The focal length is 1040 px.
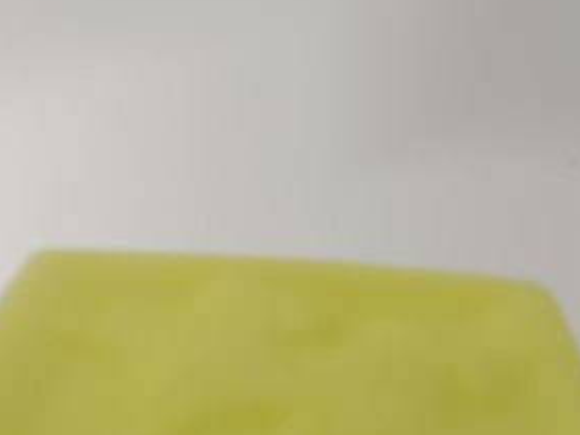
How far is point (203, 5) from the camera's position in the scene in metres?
0.195

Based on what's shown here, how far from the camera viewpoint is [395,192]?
0.204 metres

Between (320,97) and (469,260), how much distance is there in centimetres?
4.4

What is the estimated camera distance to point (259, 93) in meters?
0.199

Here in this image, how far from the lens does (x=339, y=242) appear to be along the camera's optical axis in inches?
8.11

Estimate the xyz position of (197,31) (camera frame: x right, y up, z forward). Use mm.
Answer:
(-17, 34, 196)

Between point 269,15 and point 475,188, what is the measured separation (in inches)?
2.04

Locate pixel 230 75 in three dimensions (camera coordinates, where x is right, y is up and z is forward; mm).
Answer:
(-11, 27, 198)

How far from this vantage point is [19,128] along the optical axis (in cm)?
19.9

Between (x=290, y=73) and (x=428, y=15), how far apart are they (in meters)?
0.028

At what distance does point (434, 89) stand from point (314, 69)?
2.3 cm

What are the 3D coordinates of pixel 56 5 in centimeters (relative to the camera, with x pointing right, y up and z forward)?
(-4.3, 3.9, 19.4)

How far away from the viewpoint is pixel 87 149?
0.658 feet

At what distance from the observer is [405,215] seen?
20.5cm

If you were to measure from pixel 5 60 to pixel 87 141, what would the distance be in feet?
0.069

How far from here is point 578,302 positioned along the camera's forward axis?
21.1cm

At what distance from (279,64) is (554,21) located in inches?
2.03

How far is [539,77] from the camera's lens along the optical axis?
200 mm
